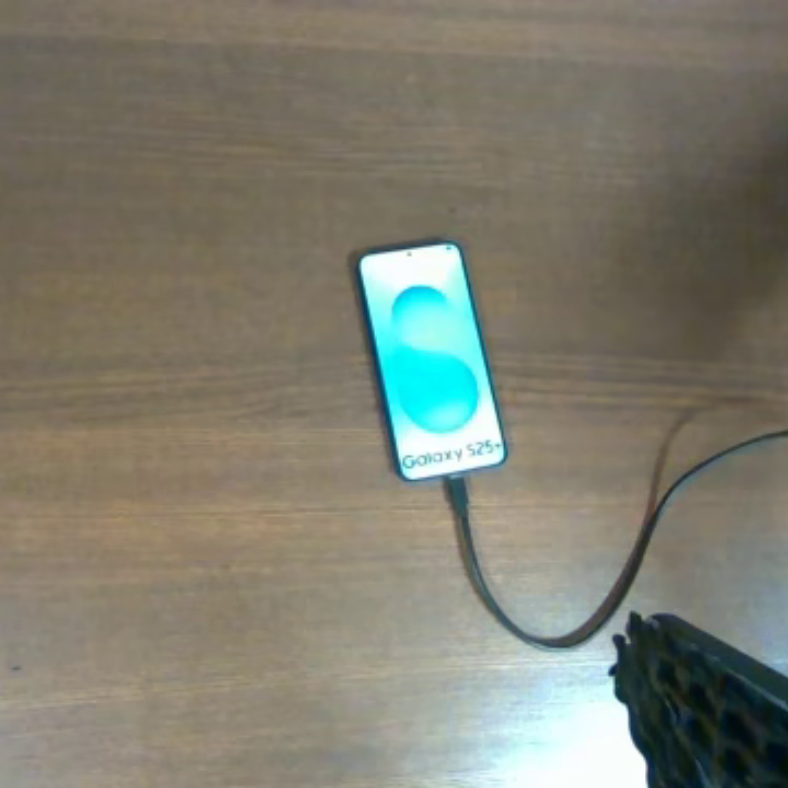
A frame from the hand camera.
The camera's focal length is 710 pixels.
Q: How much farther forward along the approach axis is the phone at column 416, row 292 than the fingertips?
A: 40.2 cm.
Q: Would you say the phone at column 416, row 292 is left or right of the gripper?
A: Right.
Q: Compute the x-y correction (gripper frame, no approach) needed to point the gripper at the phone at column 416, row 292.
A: Right by 7.6 cm; down by 8.0 cm.
